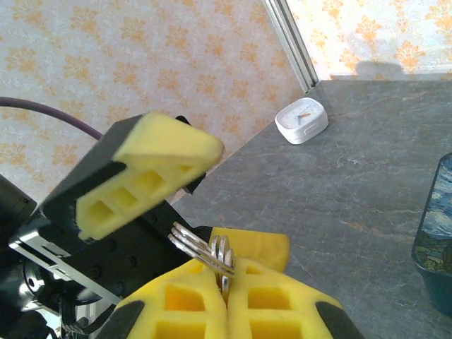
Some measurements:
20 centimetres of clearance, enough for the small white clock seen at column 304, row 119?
yes

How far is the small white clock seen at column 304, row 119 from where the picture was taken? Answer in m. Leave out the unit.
0.543

